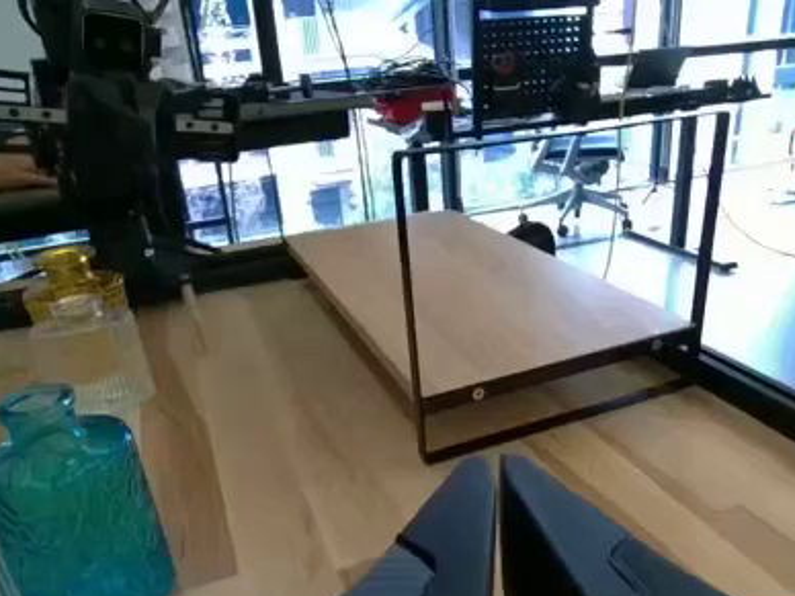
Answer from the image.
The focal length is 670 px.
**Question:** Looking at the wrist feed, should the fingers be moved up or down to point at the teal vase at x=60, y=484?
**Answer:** Judging by the wrist camera, the tool tip reaches alignment with the teal vase at x=60, y=484 by moving down.

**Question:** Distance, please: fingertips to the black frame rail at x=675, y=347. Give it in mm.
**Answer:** The separation between the fingertips and the black frame rail at x=675, y=347 measures 393 mm.

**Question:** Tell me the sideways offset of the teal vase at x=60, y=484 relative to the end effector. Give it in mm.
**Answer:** I need to move sideways to line up with the teal vase at x=60, y=484, and the move is 159 mm to the left.

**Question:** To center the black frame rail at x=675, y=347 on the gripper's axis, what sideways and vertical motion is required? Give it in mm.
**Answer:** To center the black frame rail at x=675, y=347 on the tool axis, the gripper moves 159 mm to the right and 93 mm down.

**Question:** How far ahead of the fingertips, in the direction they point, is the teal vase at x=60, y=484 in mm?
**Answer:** Along the tool axis, the teal vase at x=60, y=484 sits beyond the tool tip by 134 mm.

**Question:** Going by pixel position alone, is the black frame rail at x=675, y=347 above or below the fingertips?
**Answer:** In the picture, the black frame rail at x=675, y=347 is above the fingertips.

